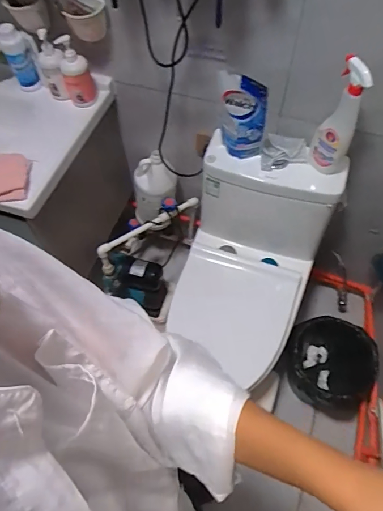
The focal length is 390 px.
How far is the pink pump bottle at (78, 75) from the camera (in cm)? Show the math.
Endpoints: (63, 35), (88, 106)
True span ≈ 20.8 cm
Span in the image = √((88 - 63)² + (106 - 35)²) = 75 px
Depth = focal length × true span / span in the image = 390 × 20.8 / 75 = 108.2 cm
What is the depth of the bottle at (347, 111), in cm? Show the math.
Endpoints: (363, 61), (319, 171)
True span ≈ 28.3 cm
Span in the image = √((363 - 319)² + (171 - 61)²) = 118 px
Depth = focal length × true span / span in the image = 390 × 28.3 / 118 = 93.5 cm
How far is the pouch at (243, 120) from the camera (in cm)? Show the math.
Endpoints: (241, 74), (245, 158)
True span ≈ 21.4 cm
Span in the image = √((245 - 241)² + (158 - 74)²) = 84 px
Depth = focal length × true span / span in the image = 390 × 21.4 / 84 = 99.4 cm
